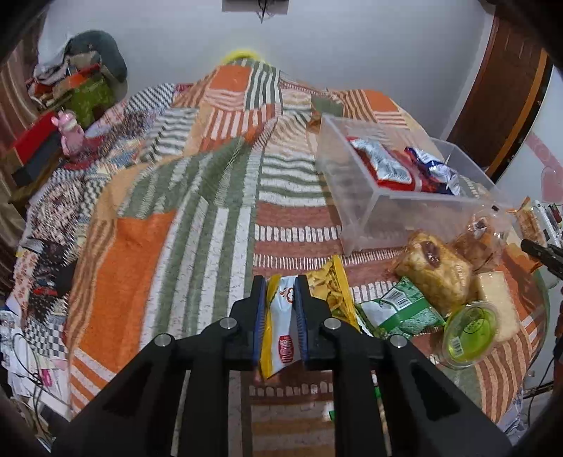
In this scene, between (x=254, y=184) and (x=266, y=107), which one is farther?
(x=266, y=107)

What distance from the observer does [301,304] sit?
88 millimetres

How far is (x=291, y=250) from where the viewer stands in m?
0.203

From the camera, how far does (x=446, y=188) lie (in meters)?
0.239

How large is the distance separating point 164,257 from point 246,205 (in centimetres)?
10.3

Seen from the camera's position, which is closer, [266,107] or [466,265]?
[466,265]

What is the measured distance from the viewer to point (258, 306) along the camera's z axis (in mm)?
85

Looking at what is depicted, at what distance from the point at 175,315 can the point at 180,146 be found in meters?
0.382

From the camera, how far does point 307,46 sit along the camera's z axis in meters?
1.089

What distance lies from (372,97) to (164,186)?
73.2cm

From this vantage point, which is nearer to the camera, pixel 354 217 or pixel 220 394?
pixel 220 394

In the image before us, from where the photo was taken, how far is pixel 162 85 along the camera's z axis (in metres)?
0.680

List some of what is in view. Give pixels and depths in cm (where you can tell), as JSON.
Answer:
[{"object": "bagged pastry", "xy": [433, 274], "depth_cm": 14.7}, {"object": "clear plastic bin", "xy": [355, 197]}, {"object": "green packet", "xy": [397, 309], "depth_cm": 13.3}, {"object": "green-lidded cup", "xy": [472, 327]}]

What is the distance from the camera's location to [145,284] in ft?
0.557

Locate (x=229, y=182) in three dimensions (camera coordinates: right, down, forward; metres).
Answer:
(-0.062, -0.054, 0.250)

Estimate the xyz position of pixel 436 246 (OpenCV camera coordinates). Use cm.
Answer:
(14.2, 1.8, 16.2)

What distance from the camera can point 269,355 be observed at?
88mm

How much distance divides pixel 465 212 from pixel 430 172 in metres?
0.098
